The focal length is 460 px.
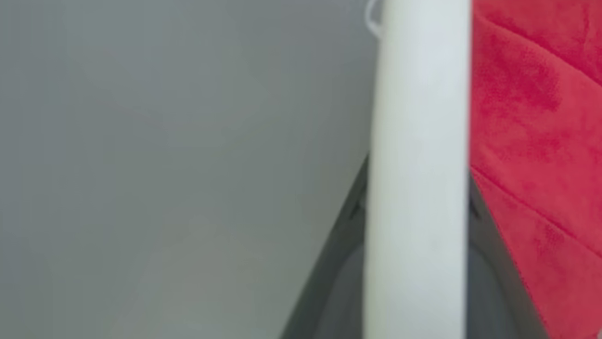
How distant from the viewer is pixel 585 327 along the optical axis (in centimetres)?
11.1

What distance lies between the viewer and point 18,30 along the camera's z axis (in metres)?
0.27

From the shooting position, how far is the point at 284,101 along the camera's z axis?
25.5cm

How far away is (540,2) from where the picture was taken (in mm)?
129

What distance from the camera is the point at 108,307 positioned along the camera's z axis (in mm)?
261

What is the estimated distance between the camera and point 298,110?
255 mm

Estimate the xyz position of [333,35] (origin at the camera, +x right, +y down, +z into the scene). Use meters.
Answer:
(0.018, -0.075, 0.253)

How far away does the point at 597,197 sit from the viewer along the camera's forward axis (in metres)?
0.11

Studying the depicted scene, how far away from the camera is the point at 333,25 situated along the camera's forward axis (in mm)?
253

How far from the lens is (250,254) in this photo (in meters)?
0.26

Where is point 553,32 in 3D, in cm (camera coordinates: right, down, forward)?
(7.7, -4.2, 12.5)

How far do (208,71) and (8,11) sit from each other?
10.9 centimetres

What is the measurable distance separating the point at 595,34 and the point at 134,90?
0.733 ft

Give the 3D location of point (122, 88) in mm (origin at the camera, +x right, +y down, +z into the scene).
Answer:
(-92, -43, 261)
